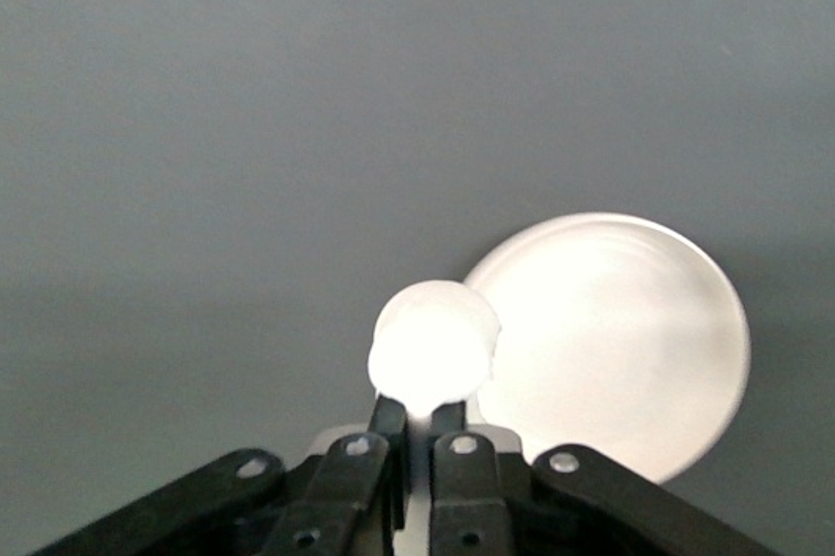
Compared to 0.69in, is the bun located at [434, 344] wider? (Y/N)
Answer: Y
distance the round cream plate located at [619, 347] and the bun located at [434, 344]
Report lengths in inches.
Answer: 11.5
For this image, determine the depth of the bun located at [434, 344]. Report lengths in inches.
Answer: 5.5
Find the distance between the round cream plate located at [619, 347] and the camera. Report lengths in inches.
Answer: 15.9
